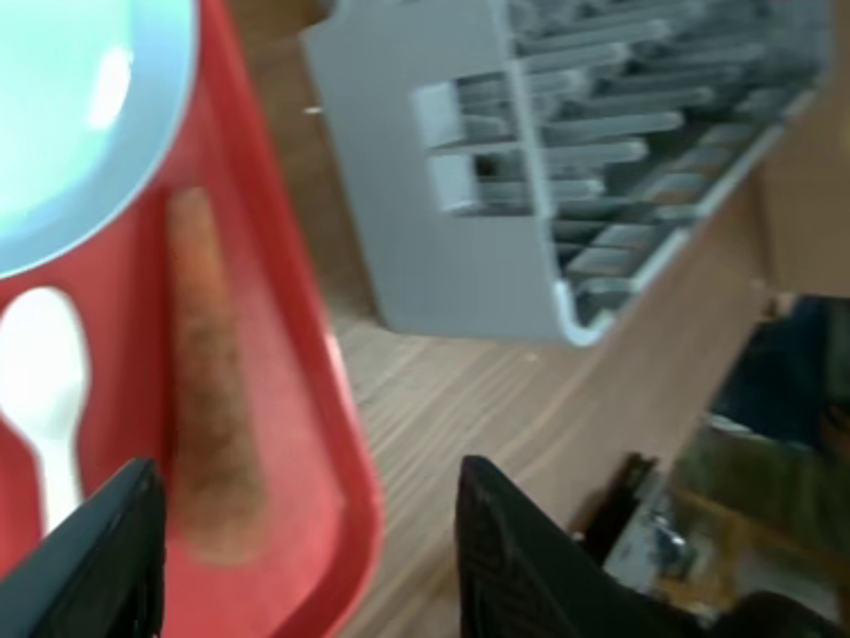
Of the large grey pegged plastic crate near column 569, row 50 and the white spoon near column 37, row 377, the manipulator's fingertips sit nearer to the white spoon.
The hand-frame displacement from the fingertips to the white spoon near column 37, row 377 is 3.7 inches to the left, 3.1 inches down and 5.1 inches forward.
